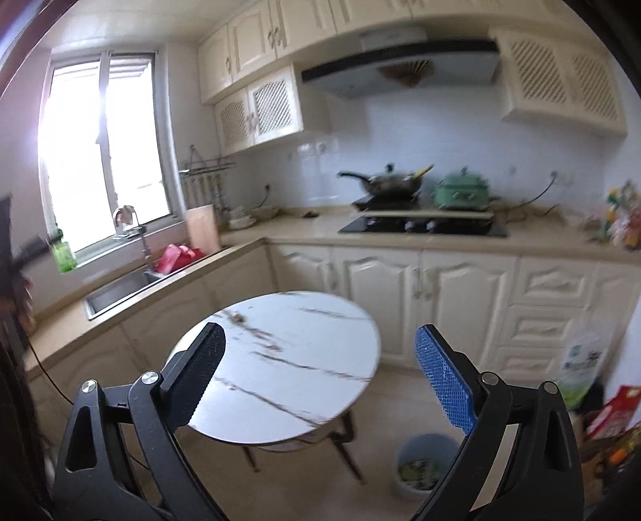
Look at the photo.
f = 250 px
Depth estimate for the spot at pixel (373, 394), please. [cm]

Looks like 107.4 cm.

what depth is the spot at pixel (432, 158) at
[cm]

119.0 cm or so.

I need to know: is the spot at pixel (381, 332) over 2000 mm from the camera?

no

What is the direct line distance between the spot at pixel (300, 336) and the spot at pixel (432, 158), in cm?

Just about 117.5 cm.

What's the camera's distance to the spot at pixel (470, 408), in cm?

I'd estimate 6.2 cm.

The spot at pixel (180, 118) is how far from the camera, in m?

Its depth is about 1.207 m.

